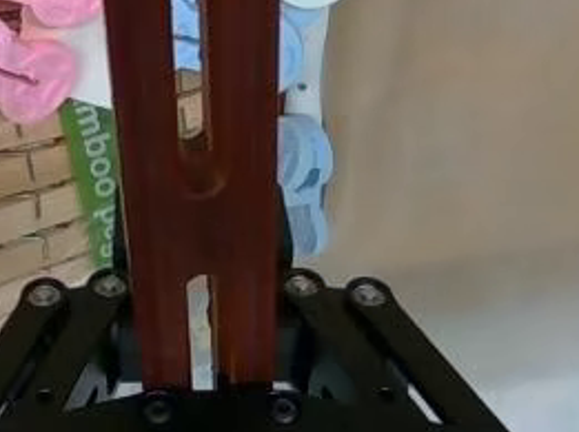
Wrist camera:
In this image, which is closer: point (566, 353) or point (176, 211)? -> point (176, 211)
Depth estimate for point (171, 317), please. Answer in centimetres. Don't use digits. -> thirteen centimetres
Range to point (349, 16)? Answer in centimetres. Don't use digits. -> thirty centimetres
Check which of point (52, 204) and point (353, 158) is farther from the camera. -> point (353, 158)
Quick one: depth of point (309, 105)? Answer in centimetres. Don't use digits. -> twenty-nine centimetres
